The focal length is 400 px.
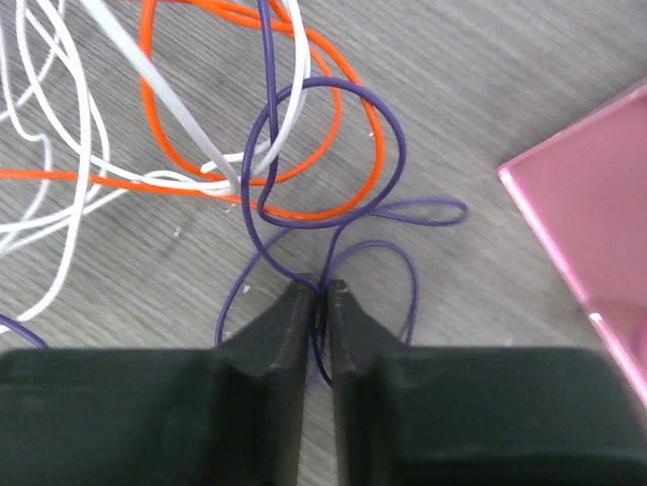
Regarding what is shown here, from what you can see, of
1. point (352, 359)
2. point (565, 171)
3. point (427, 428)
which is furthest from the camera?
point (565, 171)

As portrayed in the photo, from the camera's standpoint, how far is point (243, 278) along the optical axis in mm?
152

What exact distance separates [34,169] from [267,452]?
0.148m

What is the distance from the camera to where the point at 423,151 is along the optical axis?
0.519 ft

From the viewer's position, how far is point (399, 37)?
16.1 centimetres

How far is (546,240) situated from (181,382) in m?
0.158

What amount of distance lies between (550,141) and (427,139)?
0.154ft

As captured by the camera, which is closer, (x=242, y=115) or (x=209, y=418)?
(x=209, y=418)

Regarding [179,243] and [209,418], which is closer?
[209,418]

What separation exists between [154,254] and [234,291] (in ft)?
0.111

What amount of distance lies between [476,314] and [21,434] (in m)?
0.150

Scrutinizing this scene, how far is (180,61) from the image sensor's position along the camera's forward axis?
157mm

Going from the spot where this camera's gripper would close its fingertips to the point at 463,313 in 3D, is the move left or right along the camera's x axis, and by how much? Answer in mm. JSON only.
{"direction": "right", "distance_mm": 57}

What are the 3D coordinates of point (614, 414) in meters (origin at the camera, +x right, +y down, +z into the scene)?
(0.023, 0.014, 0.032)

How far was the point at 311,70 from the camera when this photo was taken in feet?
0.518

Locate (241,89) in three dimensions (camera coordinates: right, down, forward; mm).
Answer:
(-33, -61, 157)

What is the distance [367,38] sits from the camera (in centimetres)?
16.0

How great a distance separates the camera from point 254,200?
154mm

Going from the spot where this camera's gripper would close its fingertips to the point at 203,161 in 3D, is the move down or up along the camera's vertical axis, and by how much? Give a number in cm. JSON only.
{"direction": "up", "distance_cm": 5.0}

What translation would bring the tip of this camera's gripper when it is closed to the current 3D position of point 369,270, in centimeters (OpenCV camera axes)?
(2.0, -0.7, 0.5)

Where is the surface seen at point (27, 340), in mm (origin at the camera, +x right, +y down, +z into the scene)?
(-112, 37, 147)

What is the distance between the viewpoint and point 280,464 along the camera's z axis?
77 millimetres

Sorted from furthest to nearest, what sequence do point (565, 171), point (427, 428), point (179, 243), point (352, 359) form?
point (179, 243) → point (565, 171) → point (352, 359) → point (427, 428)

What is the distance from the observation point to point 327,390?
0.150 meters

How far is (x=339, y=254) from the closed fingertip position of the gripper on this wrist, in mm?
16
